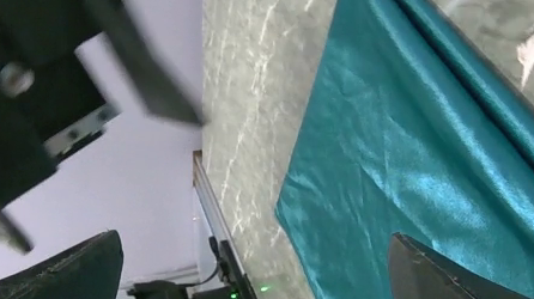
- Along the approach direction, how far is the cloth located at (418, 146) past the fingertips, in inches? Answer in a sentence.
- The approach-axis offset between the TCP and the cloth located at (418, 146) is 3.4 in.
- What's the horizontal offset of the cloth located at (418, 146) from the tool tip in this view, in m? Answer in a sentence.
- In the left-right direction, the cloth located at (418, 146) is displaced from the claw by 0.079 m right.
